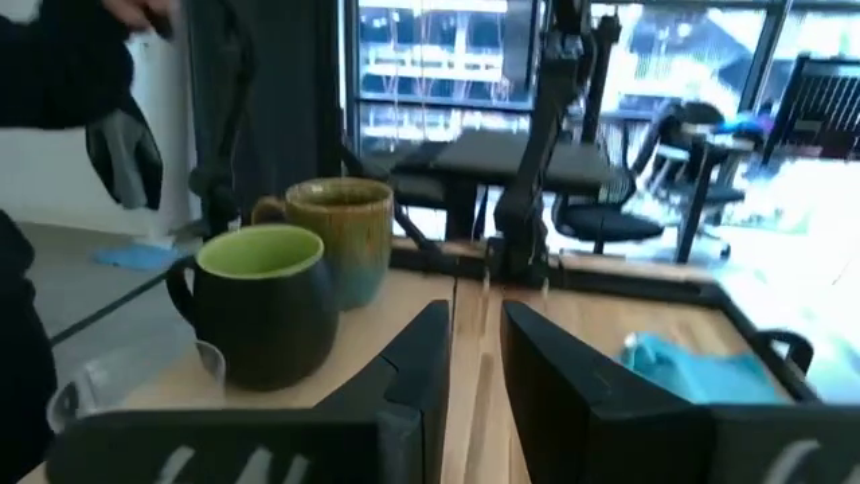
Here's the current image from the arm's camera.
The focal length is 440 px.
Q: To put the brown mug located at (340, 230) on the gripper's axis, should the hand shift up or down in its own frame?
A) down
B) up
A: A)
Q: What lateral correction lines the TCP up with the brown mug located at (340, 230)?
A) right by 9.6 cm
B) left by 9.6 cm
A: B)
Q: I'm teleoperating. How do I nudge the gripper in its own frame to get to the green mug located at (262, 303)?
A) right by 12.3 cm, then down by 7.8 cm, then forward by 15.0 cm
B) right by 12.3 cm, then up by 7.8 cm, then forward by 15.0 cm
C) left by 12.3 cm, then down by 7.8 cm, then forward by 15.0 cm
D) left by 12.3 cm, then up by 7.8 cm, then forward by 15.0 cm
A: C)
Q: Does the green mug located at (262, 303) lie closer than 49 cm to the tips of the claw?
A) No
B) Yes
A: B)
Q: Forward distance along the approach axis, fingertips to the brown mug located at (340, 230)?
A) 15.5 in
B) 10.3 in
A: B)
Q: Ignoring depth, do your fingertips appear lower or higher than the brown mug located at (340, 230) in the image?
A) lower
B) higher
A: A)
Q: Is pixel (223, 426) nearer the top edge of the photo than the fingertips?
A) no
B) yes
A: A)
